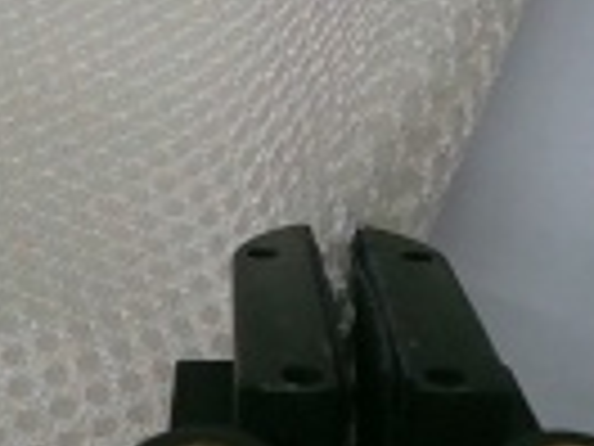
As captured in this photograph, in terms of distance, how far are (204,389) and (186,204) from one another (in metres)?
0.050

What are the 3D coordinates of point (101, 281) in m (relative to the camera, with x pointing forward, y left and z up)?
(0.122, 0.025, -0.007)

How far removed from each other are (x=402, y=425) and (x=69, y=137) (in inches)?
3.59

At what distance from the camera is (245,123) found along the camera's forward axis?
14.7cm

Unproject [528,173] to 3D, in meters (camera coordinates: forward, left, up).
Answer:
(0.145, -0.034, 0.007)

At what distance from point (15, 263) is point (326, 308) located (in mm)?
53

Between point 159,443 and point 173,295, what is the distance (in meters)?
0.050

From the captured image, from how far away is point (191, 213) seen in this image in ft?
0.438

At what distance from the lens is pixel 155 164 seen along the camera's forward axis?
14.3cm

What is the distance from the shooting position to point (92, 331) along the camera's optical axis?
11.5cm

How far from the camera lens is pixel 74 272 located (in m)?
0.124

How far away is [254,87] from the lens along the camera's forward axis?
0.504 feet

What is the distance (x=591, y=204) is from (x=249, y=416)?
8.3 centimetres

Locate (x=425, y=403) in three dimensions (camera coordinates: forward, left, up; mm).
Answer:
(74, -10, -14)

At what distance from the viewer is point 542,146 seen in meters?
0.148

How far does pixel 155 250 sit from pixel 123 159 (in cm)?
2.3

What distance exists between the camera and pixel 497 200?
14.2 centimetres

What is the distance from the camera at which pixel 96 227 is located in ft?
0.433
